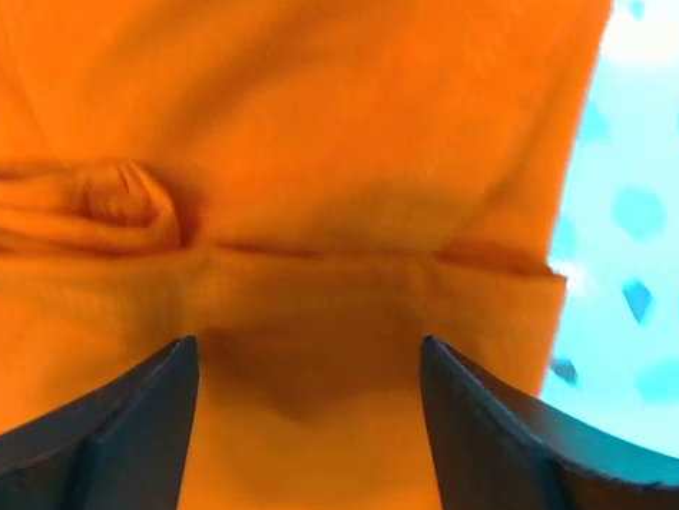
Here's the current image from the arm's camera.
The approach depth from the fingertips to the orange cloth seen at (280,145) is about 34 mm.
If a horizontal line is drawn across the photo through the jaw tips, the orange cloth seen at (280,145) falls above it.
